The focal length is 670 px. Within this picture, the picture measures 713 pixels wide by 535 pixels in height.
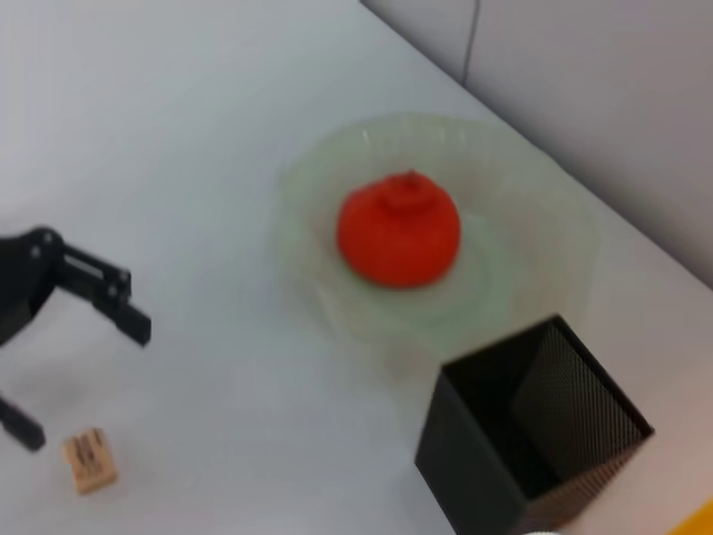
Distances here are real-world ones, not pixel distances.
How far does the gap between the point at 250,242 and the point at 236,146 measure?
0.353ft

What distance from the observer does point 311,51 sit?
2.159ft

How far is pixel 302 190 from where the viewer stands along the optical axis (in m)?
0.475

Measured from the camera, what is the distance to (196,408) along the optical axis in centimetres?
41.8

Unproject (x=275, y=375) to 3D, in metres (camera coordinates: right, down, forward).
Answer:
(-0.057, 0.069, 0.436)

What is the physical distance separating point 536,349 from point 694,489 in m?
0.145

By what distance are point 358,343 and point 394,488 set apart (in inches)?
3.95

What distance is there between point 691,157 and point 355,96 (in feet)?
0.941

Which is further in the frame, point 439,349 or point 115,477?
point 439,349

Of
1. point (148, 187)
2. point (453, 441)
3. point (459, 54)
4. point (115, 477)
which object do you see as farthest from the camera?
point (459, 54)

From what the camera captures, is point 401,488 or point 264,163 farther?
point 264,163

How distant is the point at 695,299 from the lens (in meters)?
0.495

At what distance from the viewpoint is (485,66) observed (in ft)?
2.017

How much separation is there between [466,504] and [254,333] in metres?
0.182

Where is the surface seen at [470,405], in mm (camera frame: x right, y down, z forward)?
(60, 77, 380)

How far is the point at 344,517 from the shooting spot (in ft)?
1.256

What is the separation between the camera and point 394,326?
0.462m

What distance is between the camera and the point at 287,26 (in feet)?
2.233

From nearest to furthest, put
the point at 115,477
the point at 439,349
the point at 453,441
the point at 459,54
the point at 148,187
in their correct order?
the point at 453,441
the point at 115,477
the point at 439,349
the point at 148,187
the point at 459,54

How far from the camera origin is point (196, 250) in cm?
49.7

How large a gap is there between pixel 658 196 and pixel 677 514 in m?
0.239

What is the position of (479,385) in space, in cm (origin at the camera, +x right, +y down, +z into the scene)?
(6.1, 6.2, 35.9)

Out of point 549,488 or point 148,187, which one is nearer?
point 549,488
